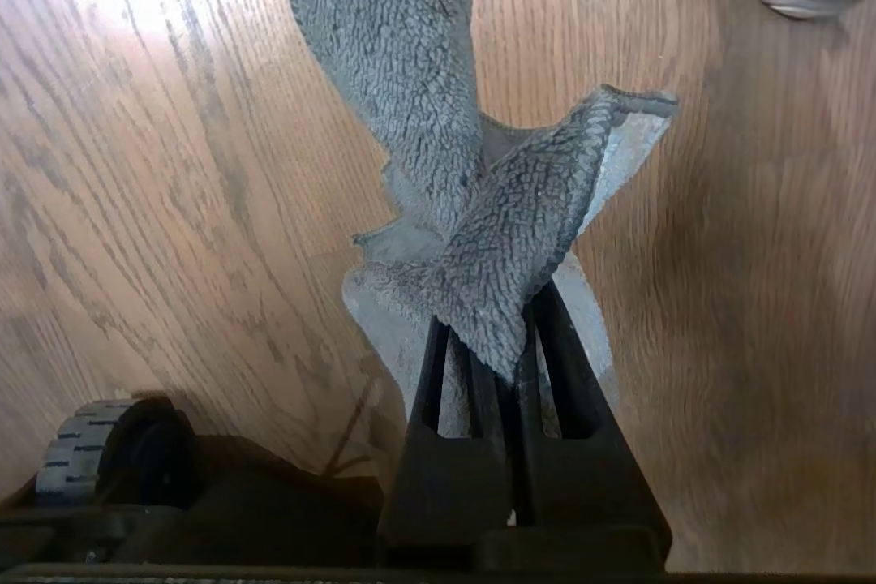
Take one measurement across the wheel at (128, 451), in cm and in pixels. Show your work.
True size ~ 12.6 cm
Endpoints: (47, 450), (193, 453)
Apparent size = sqrt((193 - 47)**2 + (453 - 450)**2) = 146 px
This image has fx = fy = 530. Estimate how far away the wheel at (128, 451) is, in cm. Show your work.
Distance = focal length * true size / apparent size = 530 * 12.6 / 146 = 45.7 cm
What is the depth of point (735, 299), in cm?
47.3
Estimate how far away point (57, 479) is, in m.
0.425
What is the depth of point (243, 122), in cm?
42.3
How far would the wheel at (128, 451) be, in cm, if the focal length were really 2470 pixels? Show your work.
Distance = focal length * true size / apparent size = 2470 * 12.6 / 146 = 213.2 cm
